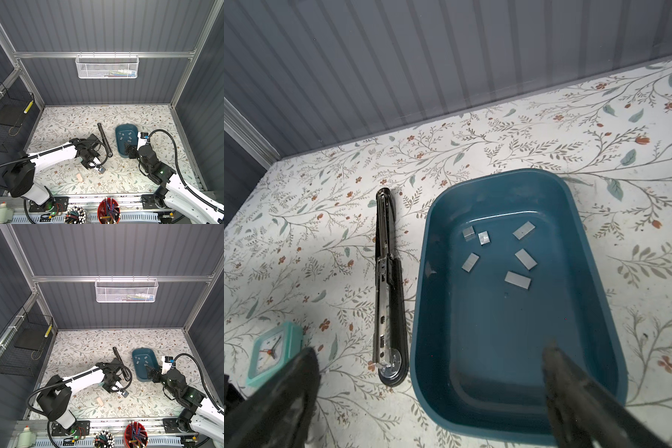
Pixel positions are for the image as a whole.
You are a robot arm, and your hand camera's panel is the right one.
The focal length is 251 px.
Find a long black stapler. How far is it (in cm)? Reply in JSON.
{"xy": [387, 287], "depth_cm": 32.6}
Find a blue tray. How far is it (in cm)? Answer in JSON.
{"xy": [423, 279], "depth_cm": 27.2}
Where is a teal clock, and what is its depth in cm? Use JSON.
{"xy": [272, 354], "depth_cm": 33.6}
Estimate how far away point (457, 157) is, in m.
0.471
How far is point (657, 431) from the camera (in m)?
0.192
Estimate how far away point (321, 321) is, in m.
0.370
